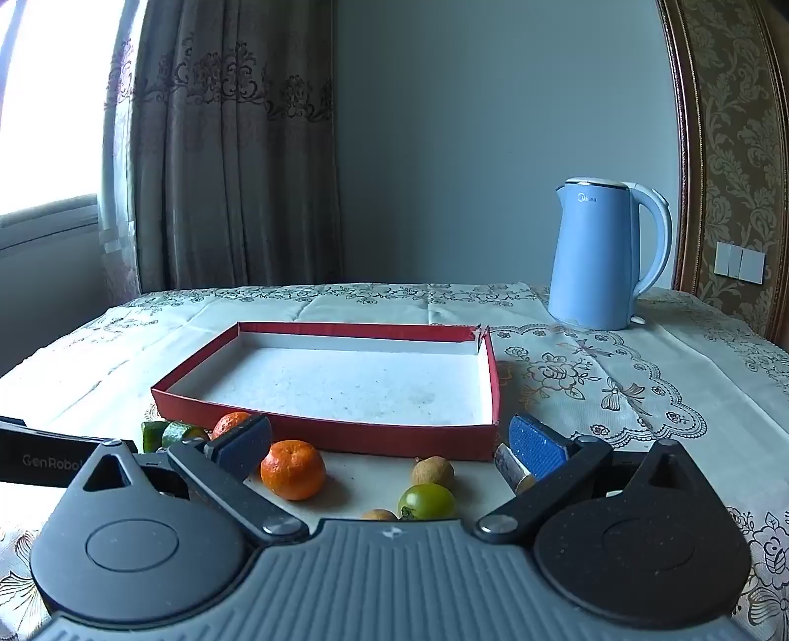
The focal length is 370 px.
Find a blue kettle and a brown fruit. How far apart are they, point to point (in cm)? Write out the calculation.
Blue kettle: pixel (595, 286), depth: about 49.6 cm
Brown fruit: pixel (437, 470), depth: about 22.5 cm
Offset across the image: about 31.9 cm
Depth offset = 49.6 - 22.5 = 27.1 cm
Straight-line distance = sqrt(offset across the image^2 + depth offset^2) = sqrt(31.9^2 + 27.1^2) = 41.9 cm
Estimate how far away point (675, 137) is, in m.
0.678
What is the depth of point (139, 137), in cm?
67.6
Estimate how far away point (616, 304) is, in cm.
49.1
